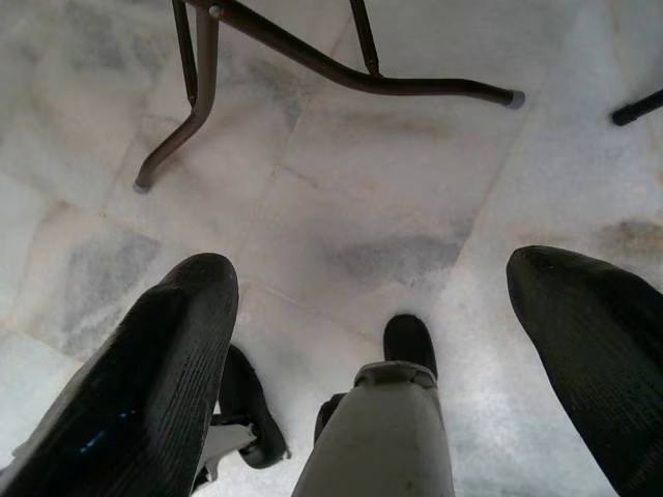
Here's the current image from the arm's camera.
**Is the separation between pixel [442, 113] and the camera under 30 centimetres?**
no

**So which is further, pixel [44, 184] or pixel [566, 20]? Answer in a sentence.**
Pixel [44, 184] is further.

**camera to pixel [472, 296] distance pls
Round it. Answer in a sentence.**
The camera is 61 centimetres from pixel [472, 296].

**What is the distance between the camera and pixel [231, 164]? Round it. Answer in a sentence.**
It's about 70 centimetres away.

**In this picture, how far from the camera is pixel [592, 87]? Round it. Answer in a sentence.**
It's about 61 centimetres away.

